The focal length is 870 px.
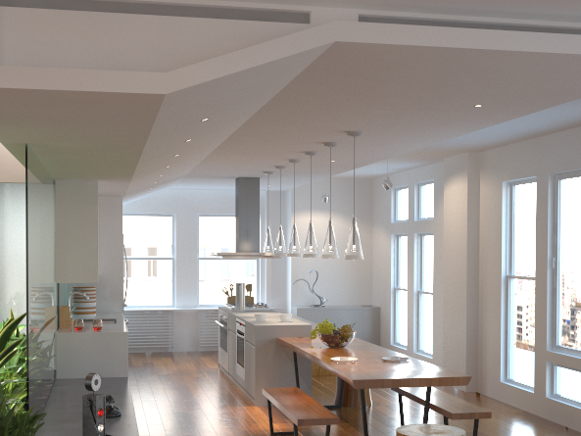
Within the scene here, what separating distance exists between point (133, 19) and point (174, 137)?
1894 millimetres

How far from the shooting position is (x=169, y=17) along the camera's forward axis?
3.83m

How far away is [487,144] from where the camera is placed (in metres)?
9.10

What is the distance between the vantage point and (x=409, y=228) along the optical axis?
39.5 feet

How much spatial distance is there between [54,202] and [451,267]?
15.2ft

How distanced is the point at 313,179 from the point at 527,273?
354 cm

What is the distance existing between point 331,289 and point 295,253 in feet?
15.6

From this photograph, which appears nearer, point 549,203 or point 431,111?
point 431,111

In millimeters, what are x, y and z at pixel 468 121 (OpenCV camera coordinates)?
(1259, -682, 6200)

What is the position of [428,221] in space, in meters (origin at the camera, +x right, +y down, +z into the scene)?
(1.79, 0.05, 11.31)

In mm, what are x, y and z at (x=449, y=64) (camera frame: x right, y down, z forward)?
(776, -749, 4308)

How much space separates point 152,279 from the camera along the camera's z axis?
13545mm

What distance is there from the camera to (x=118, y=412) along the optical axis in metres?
6.35

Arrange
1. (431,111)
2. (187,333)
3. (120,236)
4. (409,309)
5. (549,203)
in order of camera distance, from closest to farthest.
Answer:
1. (431,111)
2. (549,203)
3. (120,236)
4. (409,309)
5. (187,333)

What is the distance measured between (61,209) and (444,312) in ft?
15.5

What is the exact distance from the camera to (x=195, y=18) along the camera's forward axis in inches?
152

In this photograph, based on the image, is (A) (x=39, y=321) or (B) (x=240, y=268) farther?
(B) (x=240, y=268)

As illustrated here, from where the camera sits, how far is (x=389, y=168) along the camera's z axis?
1177 centimetres

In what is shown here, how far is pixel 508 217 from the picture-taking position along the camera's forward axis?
9.24 metres

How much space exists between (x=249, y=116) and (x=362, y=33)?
7.05 feet

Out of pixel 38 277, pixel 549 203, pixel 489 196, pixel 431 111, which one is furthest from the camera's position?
pixel 489 196

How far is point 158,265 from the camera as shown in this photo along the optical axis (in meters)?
13.6
